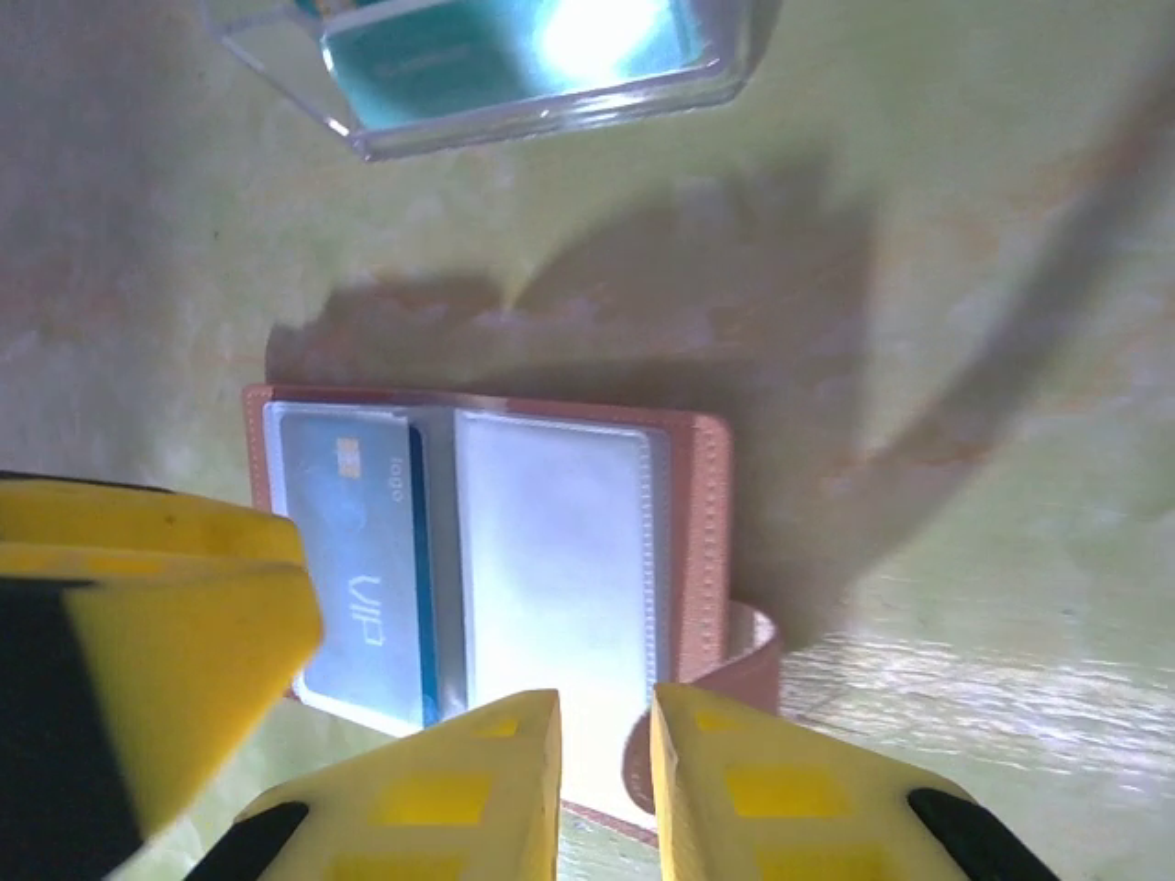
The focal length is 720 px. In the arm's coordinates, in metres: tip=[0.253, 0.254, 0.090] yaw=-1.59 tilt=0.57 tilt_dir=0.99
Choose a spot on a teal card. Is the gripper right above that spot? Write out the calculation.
Teal card: pixel (496, 55)
Where the gripper would land: (769, 558)
Offset right in the image ≈ -0.054 m
Offset up in the image ≈ 0.111 m
Image right, in the arm's axes = (cos(yaw), sin(yaw)) = (cos(-1.59), sin(-1.59)) = (-0.019, -1.000)
Image up, in the arm's axes = (-sin(yaw), cos(yaw)) = (1.000, -0.019)
Move = offset right × image right + offset up × image up = -0.054 × (-0.019, -1.000) + 0.111 × (1.000, -0.019) = (0.112, 0.052) m
New position = tip + move = (0.253, 0.254) + (0.112, 0.052) = (0.365, 0.306) m
Length of the move = √(0.112² + 0.052²) = 0.123 m
Lined up (within 0.02 m)? 0.123 ≥ 0.02, so no
